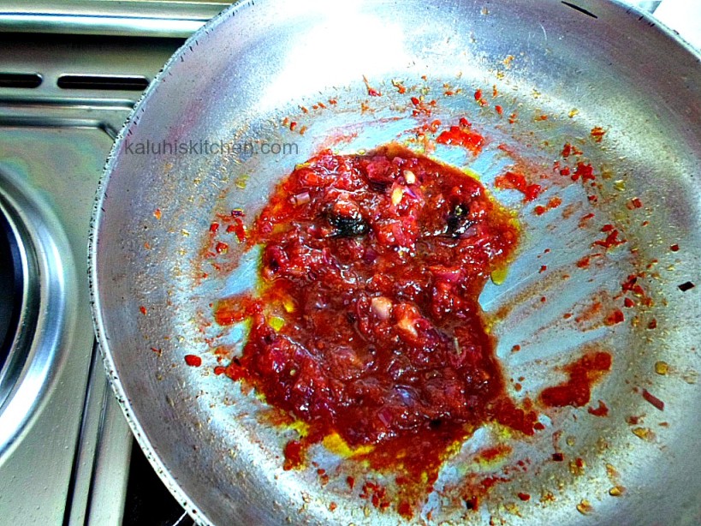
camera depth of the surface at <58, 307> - 297 mm.
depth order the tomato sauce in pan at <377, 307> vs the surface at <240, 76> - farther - The surface at <240, 76>.
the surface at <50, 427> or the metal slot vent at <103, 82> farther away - The metal slot vent at <103, 82>.
